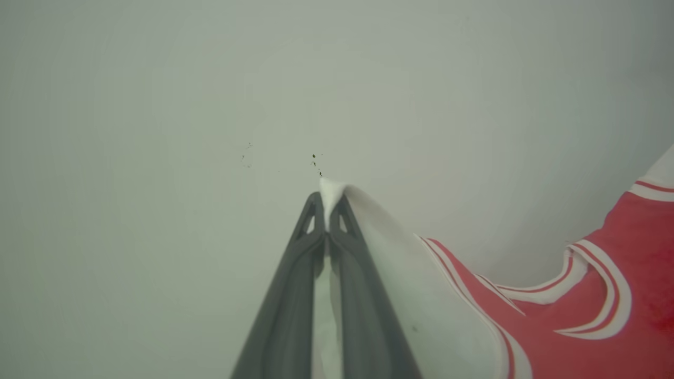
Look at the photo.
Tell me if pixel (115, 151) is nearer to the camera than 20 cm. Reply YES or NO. NO
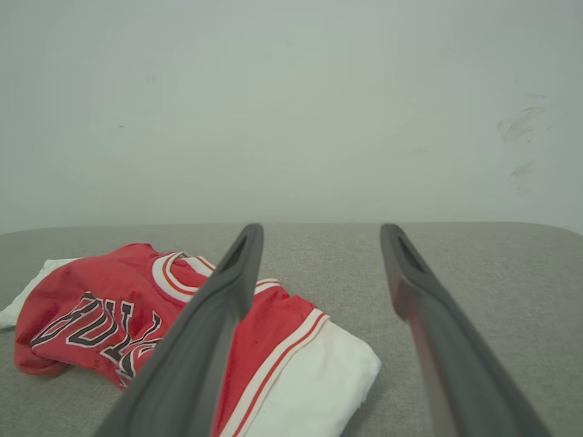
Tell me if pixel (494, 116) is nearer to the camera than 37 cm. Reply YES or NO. NO
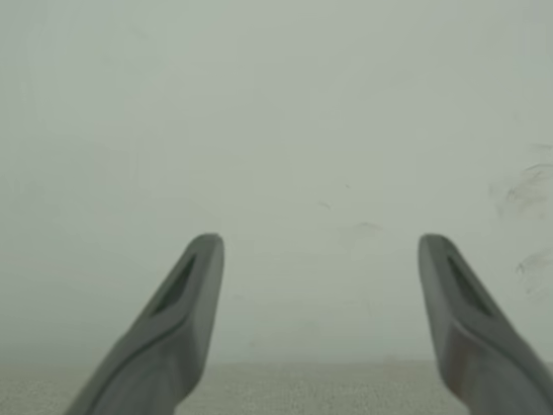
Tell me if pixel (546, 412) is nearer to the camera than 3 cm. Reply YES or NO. NO
